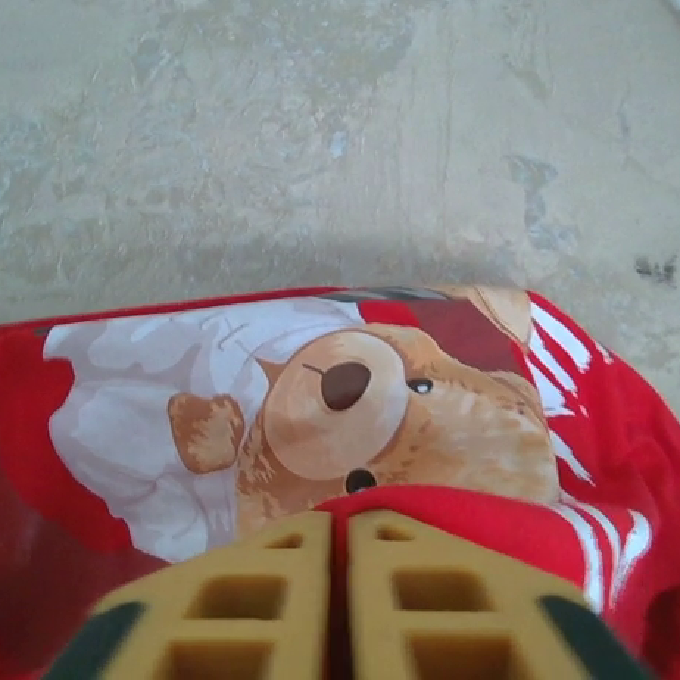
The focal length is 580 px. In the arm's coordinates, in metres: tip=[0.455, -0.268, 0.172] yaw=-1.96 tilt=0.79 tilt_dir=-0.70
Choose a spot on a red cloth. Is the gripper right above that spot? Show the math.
Red cloth: at (2, 602)
Spot straight below the gripper: (223, 506)
Error right in the picture ≈ -0.070 m
Error up in the picture ≈ -0.028 m
Picture right, in the arm's axes = (cos(yaw), sin(yaw)) = (cos(-1.96), sin(-1.96)) = (-0.379, -0.925)
Picture up, in the arm's axes = (-sin(yaw), cos(yaw)) = (0.925, -0.379)
Move = error right × picture right + error up × picture up = -0.070 × (-0.379, -0.925) + (-0.028) × (0.925, -0.379) = (0.001, 0.075) m
Target = tip + move = (0.455, -0.268) + (0.001, 0.075) = (0.456, -0.193) m
Length of the move = √(0.001² + 0.075²) = 0.075 m
Lined up (within 0.02 m)? 0.075 ≥ 0.02, so no
